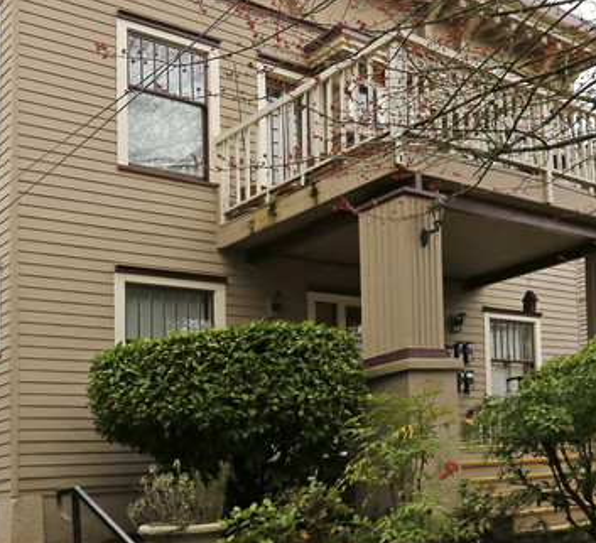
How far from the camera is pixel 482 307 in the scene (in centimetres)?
1764

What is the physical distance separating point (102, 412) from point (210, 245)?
11.7 feet

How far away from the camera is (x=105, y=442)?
43.1 ft

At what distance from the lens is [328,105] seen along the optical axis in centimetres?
1260

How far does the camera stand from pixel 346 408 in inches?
442

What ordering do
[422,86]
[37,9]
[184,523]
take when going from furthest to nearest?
1. [37,9]
2. [184,523]
3. [422,86]

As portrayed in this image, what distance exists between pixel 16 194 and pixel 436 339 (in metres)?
4.78

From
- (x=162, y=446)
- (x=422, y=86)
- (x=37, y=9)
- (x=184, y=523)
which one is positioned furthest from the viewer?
(x=37, y=9)

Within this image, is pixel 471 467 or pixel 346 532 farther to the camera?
pixel 471 467

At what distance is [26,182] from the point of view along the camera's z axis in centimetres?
1301

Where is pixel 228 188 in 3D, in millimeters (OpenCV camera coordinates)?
(-859, -1037, 14772)

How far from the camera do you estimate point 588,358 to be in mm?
8932

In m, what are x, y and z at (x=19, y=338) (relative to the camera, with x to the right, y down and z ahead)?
(-2.98, 0.72, 12.66)

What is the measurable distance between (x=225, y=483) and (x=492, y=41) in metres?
8.13

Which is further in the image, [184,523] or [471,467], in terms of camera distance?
[471,467]

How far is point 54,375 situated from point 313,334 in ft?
10.6

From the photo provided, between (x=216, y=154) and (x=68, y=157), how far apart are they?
7.00 feet

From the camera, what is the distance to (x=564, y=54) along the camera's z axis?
6.98 metres

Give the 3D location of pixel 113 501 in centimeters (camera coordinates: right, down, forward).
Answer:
(-200, 248, 1309)

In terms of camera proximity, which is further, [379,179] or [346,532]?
[379,179]

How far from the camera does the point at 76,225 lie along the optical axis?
13.4 meters

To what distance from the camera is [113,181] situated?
45.3 feet

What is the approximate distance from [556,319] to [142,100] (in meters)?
8.23
